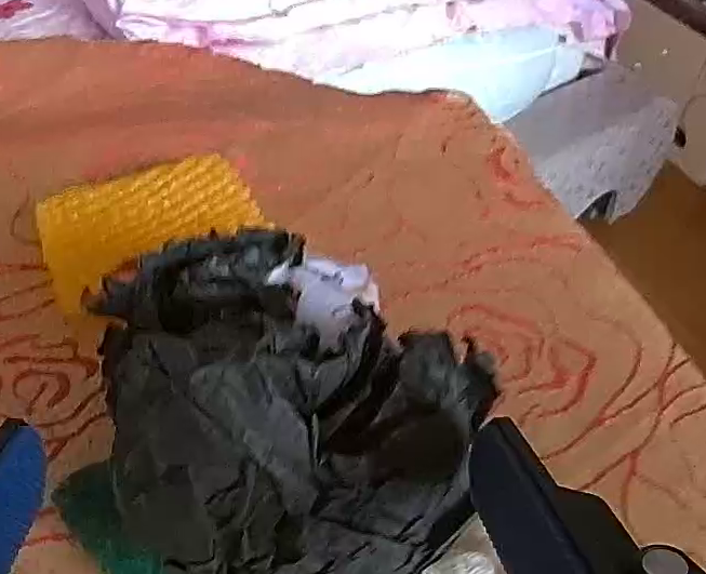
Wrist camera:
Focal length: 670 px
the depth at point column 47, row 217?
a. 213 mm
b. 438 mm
a
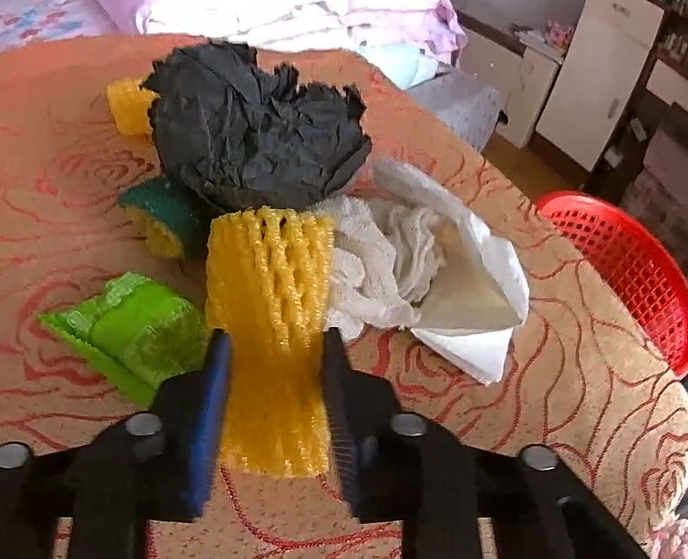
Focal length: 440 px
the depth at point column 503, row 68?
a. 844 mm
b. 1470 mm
b
